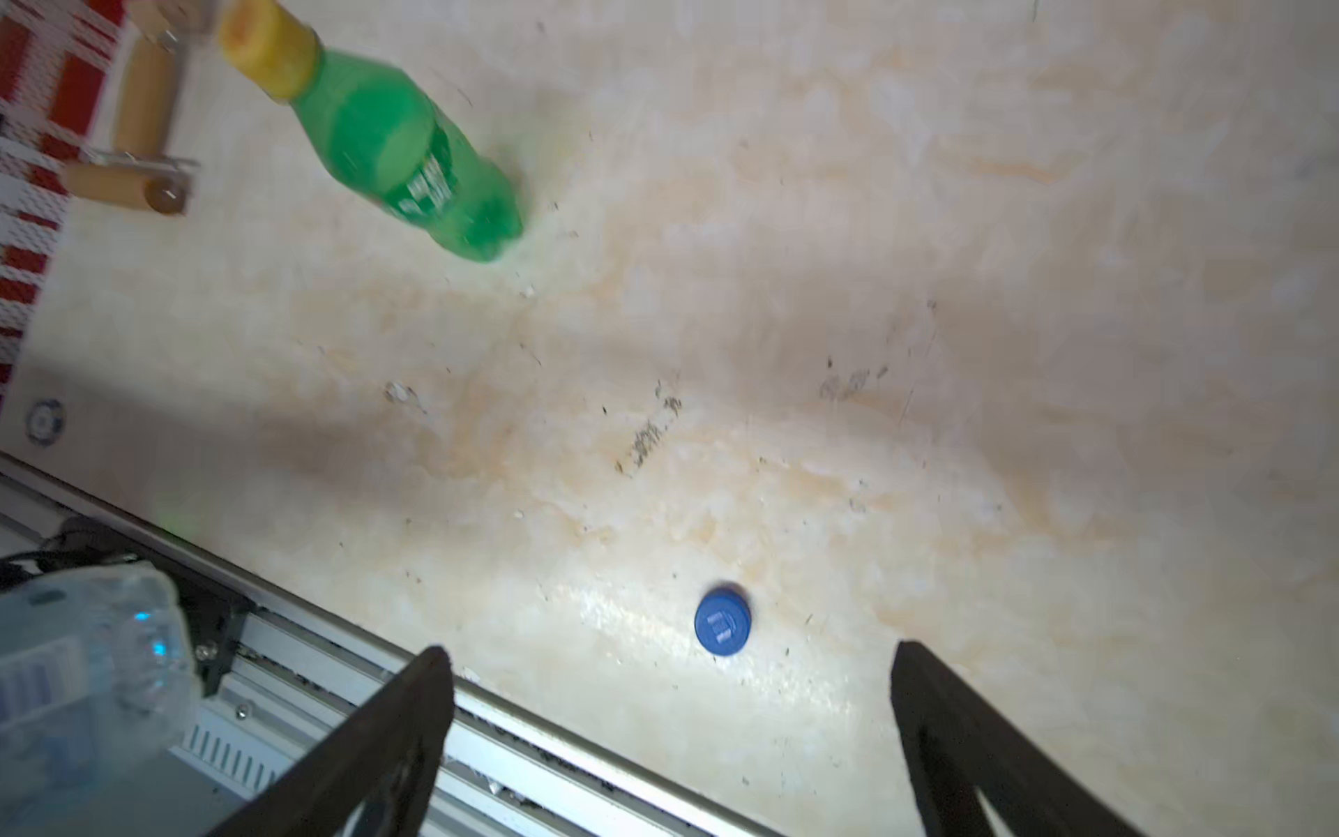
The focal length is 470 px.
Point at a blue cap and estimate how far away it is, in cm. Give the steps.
Location: (722, 623)
Endpoints: (695, 622), (750, 622)
Apparent size = 750 - 695 = 55 px
Actual size ≈ 3.1 cm
Distance from the camera = focal length · actual size / apparent size = 470 · 3.1 / 55 = 26.5 cm
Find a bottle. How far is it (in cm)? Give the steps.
Location: (392, 149)
Endpoints: (326, 168), (413, 82)
Apparent size = √((413 - 326)² + (168 - 82)²) = 122 px
Actual size ≈ 5.9 cm
Distance from the camera = focal length · actual size / apparent size = 470 · 5.9 / 122 = 22.7 cm
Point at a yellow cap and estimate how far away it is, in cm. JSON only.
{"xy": [272, 47], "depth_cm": 18.6}
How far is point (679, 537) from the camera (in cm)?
28.7
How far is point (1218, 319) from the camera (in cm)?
23.9
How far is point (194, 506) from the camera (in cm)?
37.1
